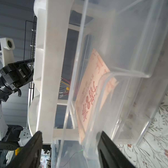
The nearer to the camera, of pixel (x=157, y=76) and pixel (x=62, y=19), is pixel (x=62, y=19).
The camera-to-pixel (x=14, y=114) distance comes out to 637 millimetres.
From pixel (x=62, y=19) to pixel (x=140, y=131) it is 260 millimetres.
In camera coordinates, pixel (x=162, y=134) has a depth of 195 millimetres.
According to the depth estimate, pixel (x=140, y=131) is 234 millimetres from the camera.
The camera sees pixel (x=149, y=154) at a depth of 212 millimetres.
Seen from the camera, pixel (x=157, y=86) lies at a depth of 212 millimetres.
